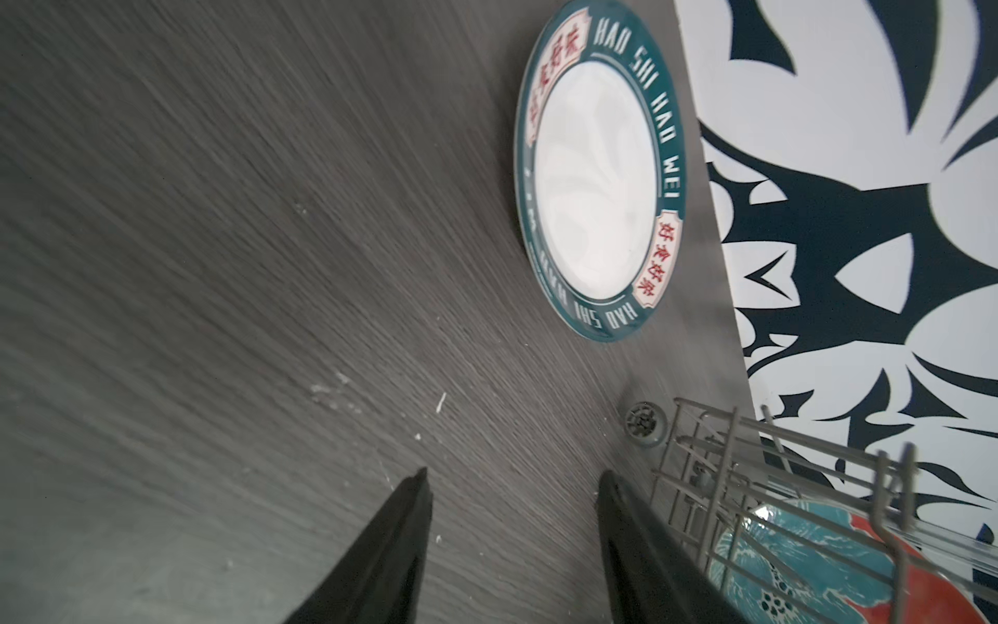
Would a 400 millimetres advance of the TCP along its approach vector fall short of the teal-rimmed white plate at (595, 172)? (yes/no) No.
In the wrist camera, up or down from the end effector centerline, how far is the teal-rimmed white plate at (595, 172), in mm? 53 millimetres up.
Gripper needs to go left or right to reach the teal-rimmed white plate at (595, 172)? Right.
